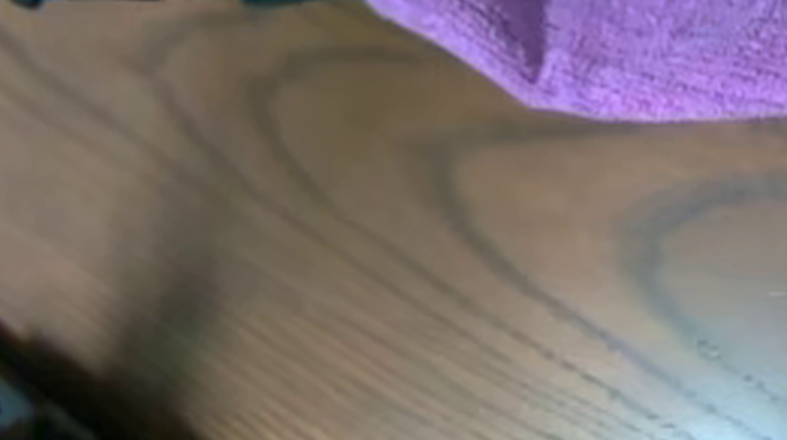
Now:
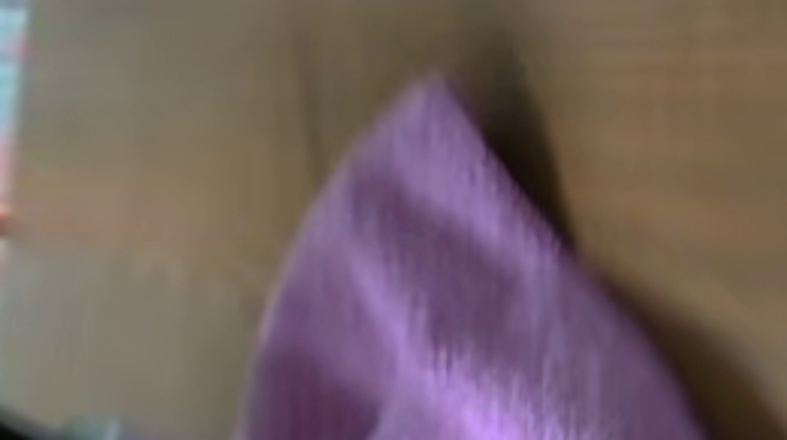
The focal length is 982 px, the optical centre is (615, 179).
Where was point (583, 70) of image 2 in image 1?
out of view
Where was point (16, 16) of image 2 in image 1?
out of view
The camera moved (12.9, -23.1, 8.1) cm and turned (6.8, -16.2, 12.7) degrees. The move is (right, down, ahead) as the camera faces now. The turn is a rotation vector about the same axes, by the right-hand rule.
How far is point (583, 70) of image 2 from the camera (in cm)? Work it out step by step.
Same point in image 1: out of view, so can't triangulate
Depth ≈ 23.2 cm
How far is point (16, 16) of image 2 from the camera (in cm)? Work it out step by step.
Same point in image 1: out of view, so can't triangulate
Depth ≈ 100.5 cm
